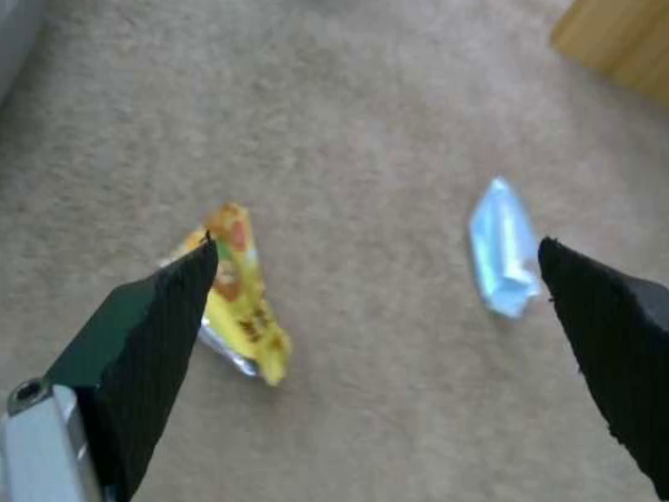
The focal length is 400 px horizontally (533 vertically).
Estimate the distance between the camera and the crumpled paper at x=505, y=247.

391 mm

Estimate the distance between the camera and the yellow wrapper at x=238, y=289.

296 mm

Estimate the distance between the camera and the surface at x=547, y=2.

779 mm

